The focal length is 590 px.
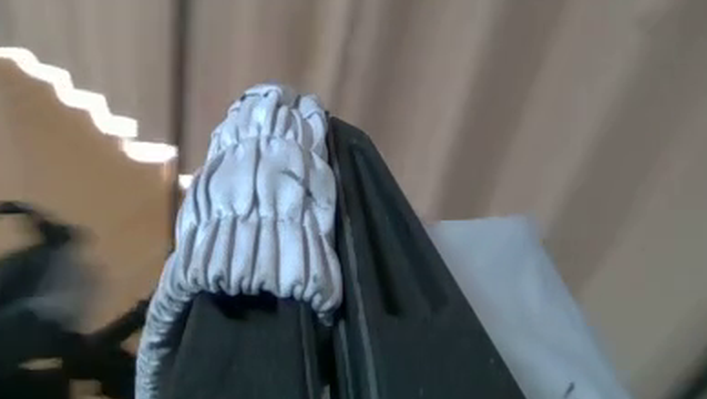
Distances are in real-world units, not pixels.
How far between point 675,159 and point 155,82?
949 mm

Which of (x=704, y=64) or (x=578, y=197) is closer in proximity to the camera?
(x=704, y=64)

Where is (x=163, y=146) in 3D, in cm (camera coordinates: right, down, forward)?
(-44.8, -12.4, 134.8)

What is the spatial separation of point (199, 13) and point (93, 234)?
515 millimetres

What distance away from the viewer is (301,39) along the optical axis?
967 millimetres

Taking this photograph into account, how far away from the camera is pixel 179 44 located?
1.08 meters

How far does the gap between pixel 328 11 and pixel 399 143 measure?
0.794ft

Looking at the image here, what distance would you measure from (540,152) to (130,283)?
77.5cm

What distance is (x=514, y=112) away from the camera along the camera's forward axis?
0.86 m

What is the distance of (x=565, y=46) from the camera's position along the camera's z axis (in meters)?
0.78

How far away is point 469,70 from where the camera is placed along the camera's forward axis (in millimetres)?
862

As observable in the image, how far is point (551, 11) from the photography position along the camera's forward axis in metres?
0.76

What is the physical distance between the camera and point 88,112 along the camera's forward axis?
142.4 centimetres

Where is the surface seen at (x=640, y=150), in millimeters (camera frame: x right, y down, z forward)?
(361, -65, 808)

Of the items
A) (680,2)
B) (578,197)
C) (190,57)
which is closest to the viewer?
(680,2)

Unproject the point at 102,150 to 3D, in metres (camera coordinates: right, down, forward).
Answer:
(-0.602, -0.117, 1.356)

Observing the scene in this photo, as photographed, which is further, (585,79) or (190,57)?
(190,57)

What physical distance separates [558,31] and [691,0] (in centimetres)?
14.0

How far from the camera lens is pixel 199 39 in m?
1.08

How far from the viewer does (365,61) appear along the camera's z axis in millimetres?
934

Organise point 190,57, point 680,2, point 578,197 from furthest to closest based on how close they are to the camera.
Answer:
point 190,57 > point 578,197 > point 680,2

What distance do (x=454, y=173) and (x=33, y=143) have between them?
1.00 m

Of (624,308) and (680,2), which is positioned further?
(624,308)
